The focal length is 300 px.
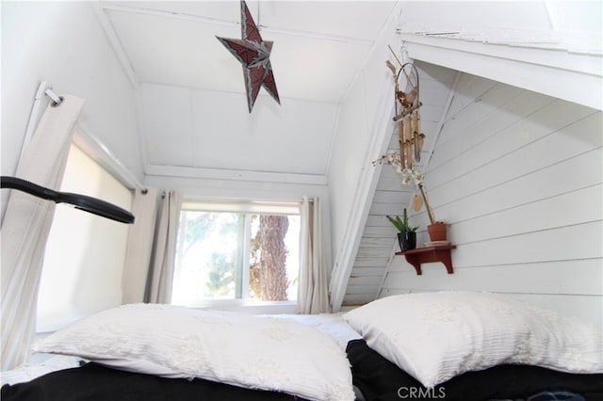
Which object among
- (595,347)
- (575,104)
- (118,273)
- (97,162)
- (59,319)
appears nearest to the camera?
(595,347)

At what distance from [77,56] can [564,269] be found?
2.47m

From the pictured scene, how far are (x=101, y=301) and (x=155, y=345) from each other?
1.76m

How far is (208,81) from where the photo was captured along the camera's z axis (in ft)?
7.95

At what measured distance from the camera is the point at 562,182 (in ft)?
3.77

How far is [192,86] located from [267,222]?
4.50 ft

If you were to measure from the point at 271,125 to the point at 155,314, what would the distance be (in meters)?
2.22

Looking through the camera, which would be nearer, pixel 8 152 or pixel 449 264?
pixel 8 152

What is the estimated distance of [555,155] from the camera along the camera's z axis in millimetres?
1185

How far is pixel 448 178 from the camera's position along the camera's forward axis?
1.84 metres

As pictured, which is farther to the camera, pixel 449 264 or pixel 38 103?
pixel 449 264

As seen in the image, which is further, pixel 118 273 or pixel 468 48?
pixel 118 273

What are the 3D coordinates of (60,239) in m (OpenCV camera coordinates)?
(-1.30, 0.21, 1.61)

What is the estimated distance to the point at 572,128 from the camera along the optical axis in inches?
43.9

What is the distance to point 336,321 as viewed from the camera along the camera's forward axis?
1.98 metres

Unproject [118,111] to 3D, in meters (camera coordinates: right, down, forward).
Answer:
(-1.32, -0.64, 2.14)

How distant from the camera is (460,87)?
1727 millimetres

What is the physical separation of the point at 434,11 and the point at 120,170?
2.16 m

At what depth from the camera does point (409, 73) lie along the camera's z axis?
5.49 ft

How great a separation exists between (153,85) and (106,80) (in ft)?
1.72

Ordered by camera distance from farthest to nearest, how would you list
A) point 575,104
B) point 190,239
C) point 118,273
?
1. point 190,239
2. point 118,273
3. point 575,104

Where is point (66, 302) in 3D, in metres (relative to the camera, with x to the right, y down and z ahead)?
(-1.30, 0.57, 1.65)

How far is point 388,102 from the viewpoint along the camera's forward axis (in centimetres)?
179
